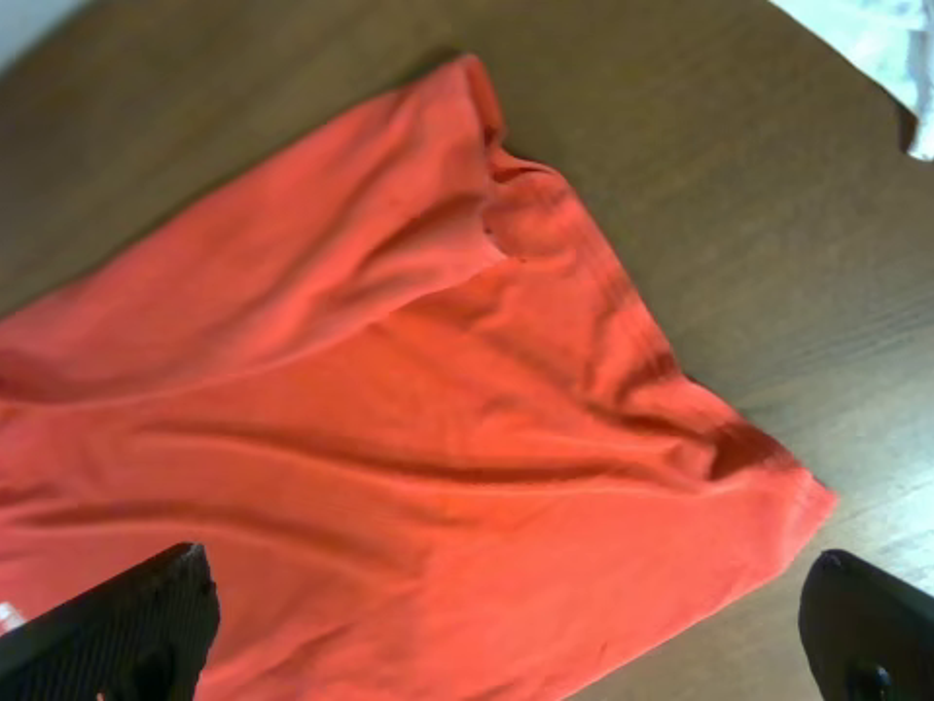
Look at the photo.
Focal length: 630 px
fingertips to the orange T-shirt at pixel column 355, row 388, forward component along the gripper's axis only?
Still 276 millimetres.
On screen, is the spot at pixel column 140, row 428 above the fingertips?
Yes.
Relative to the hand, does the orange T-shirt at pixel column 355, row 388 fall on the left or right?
I'd say left.
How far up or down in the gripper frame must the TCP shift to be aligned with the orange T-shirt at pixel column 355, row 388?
The gripper should go 115 millimetres down.
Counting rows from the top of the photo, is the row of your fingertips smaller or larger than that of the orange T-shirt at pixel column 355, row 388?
The row number is larger for the fingertips.
